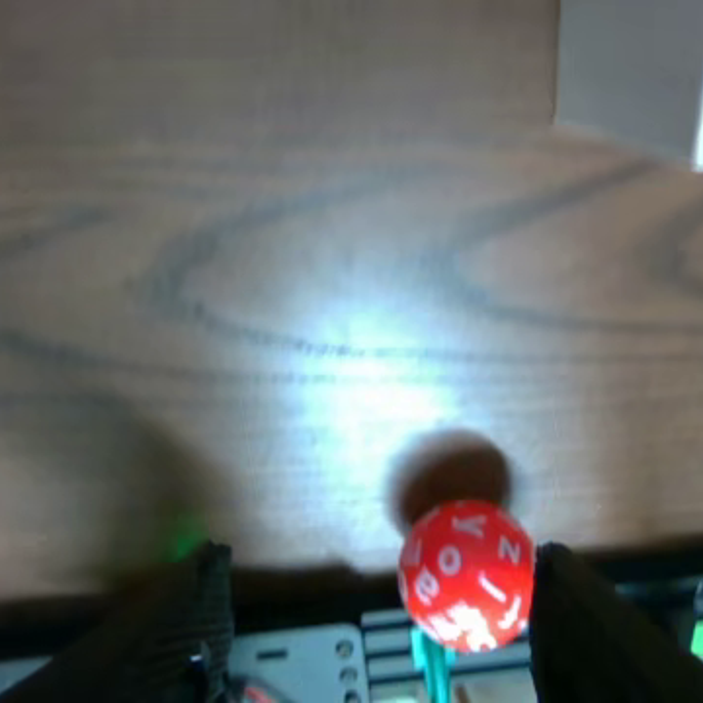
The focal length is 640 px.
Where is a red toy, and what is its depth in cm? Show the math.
Position in the image: (467, 557)
Edges: (466, 500), (466, 651)
Size in pixels = 651 - 500 = 151 px
Actual size ≈ 6.2 cm
Depth = focal length · actual size / size in pixels = 640 · 6.2 / 151 = 26.3 cm
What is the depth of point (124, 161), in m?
0.234
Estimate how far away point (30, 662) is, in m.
0.308
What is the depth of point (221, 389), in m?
0.277
